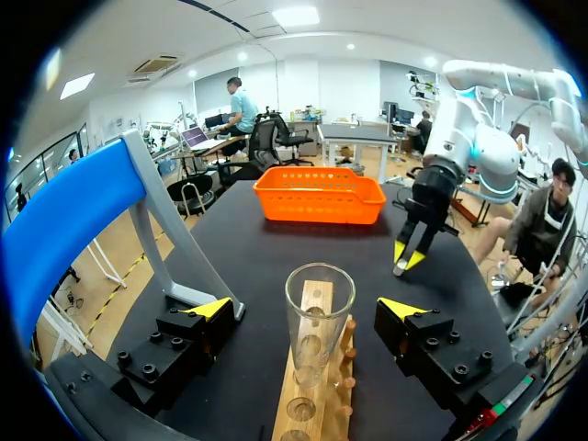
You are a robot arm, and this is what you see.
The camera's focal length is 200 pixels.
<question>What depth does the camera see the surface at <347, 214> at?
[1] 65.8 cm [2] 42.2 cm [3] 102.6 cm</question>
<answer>2</answer>
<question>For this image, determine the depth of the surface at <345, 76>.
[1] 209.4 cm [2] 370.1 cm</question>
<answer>2</answer>
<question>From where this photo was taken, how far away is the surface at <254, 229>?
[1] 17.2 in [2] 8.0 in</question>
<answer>1</answer>
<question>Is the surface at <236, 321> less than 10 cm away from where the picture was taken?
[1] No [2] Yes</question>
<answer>1</answer>
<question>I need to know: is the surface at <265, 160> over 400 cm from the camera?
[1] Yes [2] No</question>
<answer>2</answer>
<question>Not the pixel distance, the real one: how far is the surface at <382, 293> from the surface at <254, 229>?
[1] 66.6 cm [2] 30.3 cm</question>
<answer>2</answer>
